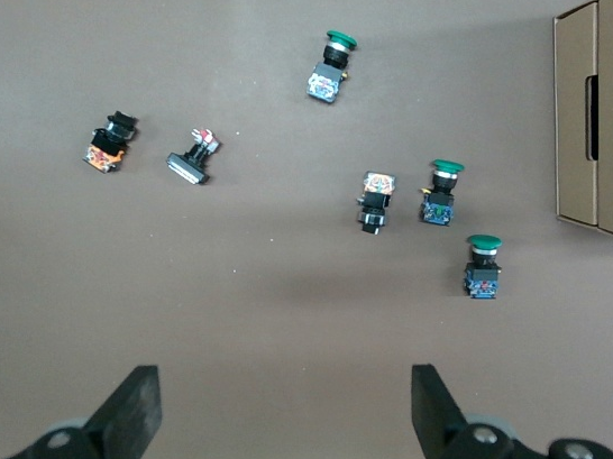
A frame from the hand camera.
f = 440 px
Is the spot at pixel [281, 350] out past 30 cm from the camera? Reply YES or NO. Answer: YES.
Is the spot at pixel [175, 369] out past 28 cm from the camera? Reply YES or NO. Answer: YES.
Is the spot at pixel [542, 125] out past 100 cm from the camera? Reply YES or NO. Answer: NO.
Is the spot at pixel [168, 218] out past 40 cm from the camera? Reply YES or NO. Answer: YES.
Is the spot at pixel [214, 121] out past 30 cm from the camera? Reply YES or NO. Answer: YES.
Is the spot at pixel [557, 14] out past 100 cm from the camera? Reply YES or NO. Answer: NO.
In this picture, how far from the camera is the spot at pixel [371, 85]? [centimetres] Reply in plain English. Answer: Relative to the camera, the spot at pixel [371, 85] sits at a depth of 53.0 cm.
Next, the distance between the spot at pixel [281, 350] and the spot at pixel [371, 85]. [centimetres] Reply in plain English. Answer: The distance from the spot at pixel [281, 350] to the spot at pixel [371, 85] is 37.1 cm.
